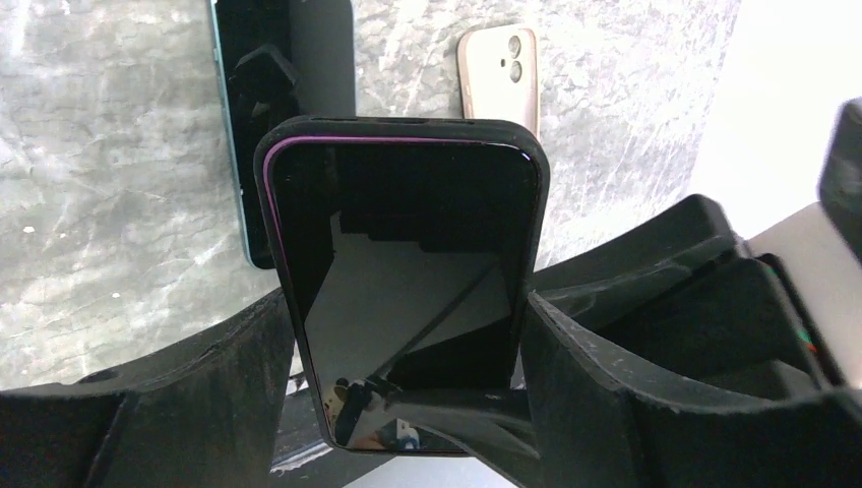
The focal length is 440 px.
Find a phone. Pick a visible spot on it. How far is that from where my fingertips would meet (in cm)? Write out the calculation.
Where the fingertips would meet: at (411, 298), depth: about 14.9 cm
Phone: at (403, 198), depth: about 11.3 cm
Ahead = object depth - fingertip depth = 11.3 - 14.9 = -3.6 cm
Right of the fingertips: about -0.1 cm
Down from the fingertips: about -3.0 cm
Total distance = sqrt(ahead^2 + right^2 + down^2) = sqrt((-3.6)^2 + (-0.1)^2 + (-3.0)^2) = 4.7 cm
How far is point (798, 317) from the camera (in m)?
0.131
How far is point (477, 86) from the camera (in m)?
0.314
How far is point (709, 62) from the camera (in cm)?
57.5
